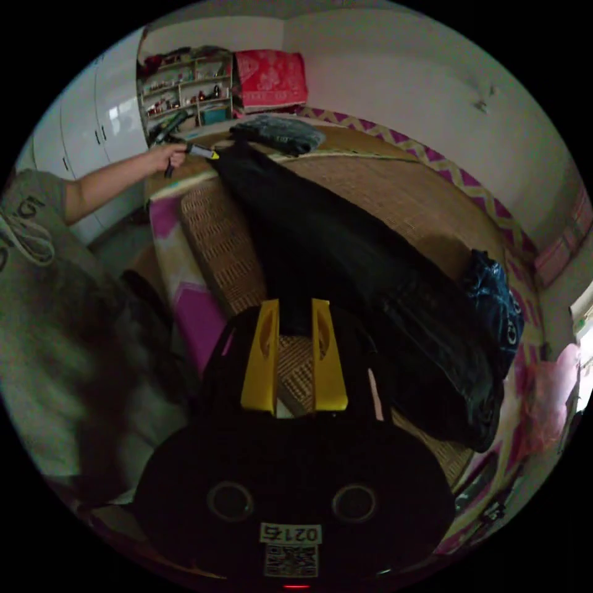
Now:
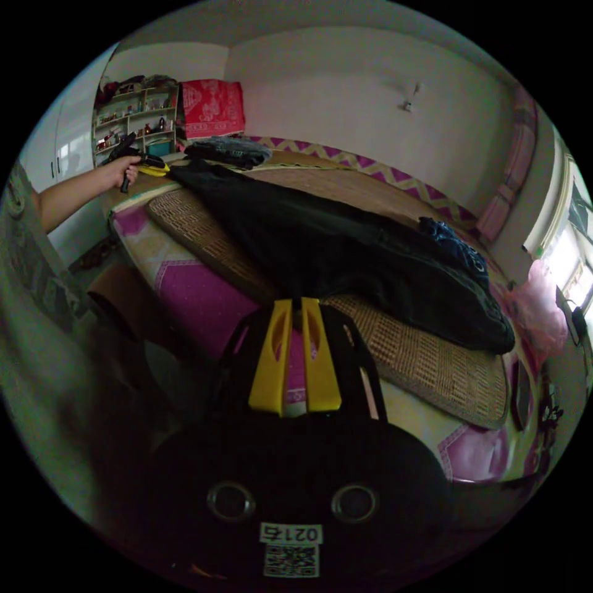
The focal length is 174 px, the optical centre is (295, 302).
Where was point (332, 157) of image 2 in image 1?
[398, 143]
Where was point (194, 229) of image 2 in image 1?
[213, 246]
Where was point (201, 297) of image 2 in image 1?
[205, 329]
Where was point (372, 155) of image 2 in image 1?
[441, 151]
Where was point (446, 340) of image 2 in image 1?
[414, 425]
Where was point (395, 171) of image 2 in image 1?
[464, 174]
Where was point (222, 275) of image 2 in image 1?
[225, 310]
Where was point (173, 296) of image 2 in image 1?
[185, 322]
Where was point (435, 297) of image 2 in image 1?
[421, 386]
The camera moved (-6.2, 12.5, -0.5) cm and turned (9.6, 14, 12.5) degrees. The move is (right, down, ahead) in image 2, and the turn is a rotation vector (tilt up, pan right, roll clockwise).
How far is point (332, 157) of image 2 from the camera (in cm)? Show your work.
Same point in image 1: (398, 143)
Lens distortion: too large to triangulate
Depth by eye ≈ 151.3 cm
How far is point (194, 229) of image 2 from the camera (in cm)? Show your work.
Same point in image 1: (213, 246)
Lens distortion: too large to triangulate
Depth by eye ≈ 28.4 cm
